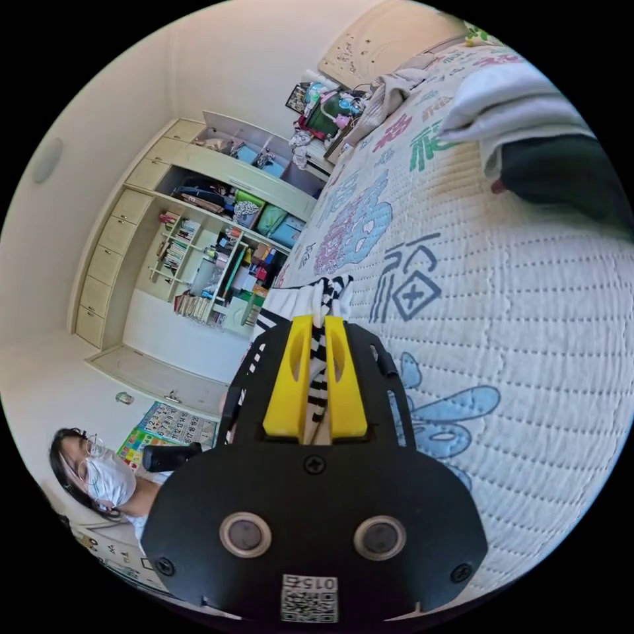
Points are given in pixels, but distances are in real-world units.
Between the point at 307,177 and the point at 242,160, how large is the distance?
0.999 meters

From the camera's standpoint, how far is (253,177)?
1.914 metres

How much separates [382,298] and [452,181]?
0.128 metres

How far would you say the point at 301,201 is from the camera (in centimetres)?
224.6

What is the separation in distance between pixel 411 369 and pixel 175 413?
2234 mm

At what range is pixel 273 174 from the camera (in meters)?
2.116

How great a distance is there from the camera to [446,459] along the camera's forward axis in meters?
0.062

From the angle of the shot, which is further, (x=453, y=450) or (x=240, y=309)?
(x=240, y=309)

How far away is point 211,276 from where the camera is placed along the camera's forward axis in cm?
228.5

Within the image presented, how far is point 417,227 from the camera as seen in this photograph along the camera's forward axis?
13.8cm

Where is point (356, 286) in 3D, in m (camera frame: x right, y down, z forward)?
(0.044, -0.039, 0.202)

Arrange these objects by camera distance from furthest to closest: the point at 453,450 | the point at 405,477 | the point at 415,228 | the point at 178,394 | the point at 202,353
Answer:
1. the point at 202,353
2. the point at 178,394
3. the point at 415,228
4. the point at 453,450
5. the point at 405,477

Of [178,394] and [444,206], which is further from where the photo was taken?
[178,394]

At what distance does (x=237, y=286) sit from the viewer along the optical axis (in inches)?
93.11

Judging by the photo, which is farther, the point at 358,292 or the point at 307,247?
the point at 307,247

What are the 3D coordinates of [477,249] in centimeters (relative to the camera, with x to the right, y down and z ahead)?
(9.9, -4.3, 8.3)

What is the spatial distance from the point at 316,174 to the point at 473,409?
7.633 ft

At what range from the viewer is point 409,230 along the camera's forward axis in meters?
0.146

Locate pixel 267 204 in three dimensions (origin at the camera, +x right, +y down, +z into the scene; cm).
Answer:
(-64.9, -153.9, 213.0)

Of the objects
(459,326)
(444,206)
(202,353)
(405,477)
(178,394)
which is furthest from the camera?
(202,353)

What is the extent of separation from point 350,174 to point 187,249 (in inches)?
104.02

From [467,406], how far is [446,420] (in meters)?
0.014

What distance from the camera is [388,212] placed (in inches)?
7.36
